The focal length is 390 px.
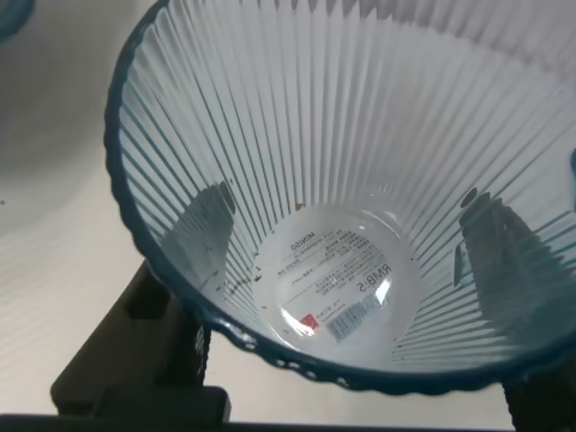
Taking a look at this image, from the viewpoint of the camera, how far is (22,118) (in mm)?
227

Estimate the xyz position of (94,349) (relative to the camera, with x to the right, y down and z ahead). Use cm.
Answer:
(-3.5, 2.4, 7.2)

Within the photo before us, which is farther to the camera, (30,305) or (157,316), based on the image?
(30,305)

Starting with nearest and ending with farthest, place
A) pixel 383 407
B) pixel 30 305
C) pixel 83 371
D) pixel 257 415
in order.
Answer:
1. pixel 83 371
2. pixel 30 305
3. pixel 257 415
4. pixel 383 407

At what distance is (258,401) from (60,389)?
0.19 metres

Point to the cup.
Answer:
(388, 180)

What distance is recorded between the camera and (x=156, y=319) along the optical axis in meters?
0.08

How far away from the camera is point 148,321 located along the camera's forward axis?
78 millimetres

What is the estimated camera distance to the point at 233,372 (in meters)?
0.23

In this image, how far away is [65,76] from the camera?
23.9 cm

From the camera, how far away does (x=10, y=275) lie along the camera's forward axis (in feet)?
0.69

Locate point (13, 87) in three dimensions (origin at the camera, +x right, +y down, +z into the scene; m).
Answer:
(-0.154, -0.073, 0.229)

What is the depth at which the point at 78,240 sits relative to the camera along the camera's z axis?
22.4cm

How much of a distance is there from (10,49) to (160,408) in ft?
0.83

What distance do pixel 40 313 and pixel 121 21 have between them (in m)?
0.18

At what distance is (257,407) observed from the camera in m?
0.23

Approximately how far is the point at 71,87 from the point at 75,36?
0.03m

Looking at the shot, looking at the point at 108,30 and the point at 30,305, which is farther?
the point at 108,30
